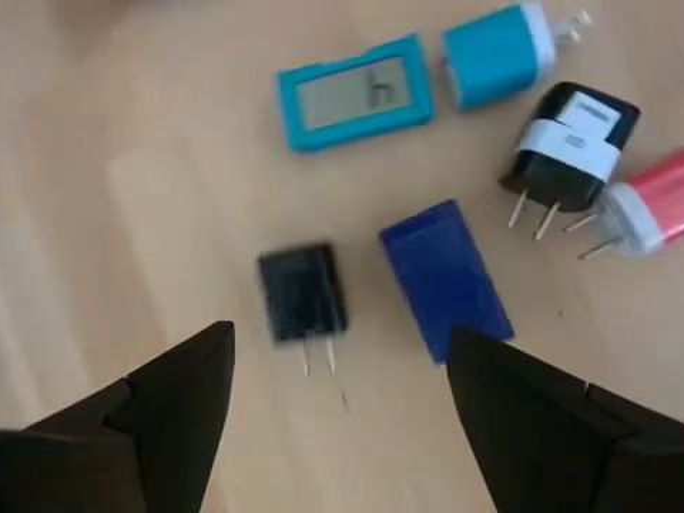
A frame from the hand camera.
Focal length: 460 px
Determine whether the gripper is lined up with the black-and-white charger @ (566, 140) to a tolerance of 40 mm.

no

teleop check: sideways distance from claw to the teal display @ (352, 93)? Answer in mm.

right 14 mm

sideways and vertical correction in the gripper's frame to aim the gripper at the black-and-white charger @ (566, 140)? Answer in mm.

right 87 mm; up 40 mm

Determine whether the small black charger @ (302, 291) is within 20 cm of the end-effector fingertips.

yes

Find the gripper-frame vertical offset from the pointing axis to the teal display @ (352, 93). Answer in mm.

up 56 mm

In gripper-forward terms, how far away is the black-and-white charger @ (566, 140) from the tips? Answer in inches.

2.9 in

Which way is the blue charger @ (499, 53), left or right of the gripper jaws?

right

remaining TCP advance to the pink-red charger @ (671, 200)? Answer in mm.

65 mm

